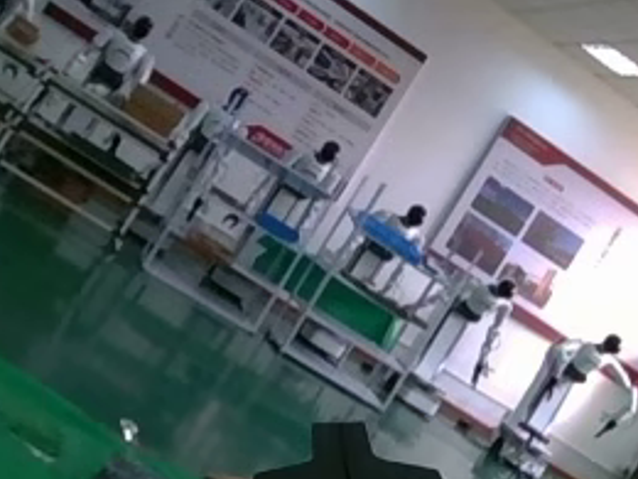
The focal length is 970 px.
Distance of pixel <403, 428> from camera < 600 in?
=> Yes.
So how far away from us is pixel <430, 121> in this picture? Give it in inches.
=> About 325.3 in.
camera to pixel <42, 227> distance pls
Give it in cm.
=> The camera is 609.9 cm from pixel <42, 227>.
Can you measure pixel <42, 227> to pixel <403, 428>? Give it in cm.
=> Roughly 286.9 cm.
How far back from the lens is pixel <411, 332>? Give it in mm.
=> Roughly 7727 mm from the viewpoint.
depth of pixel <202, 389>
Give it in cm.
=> 513.5 cm or so.
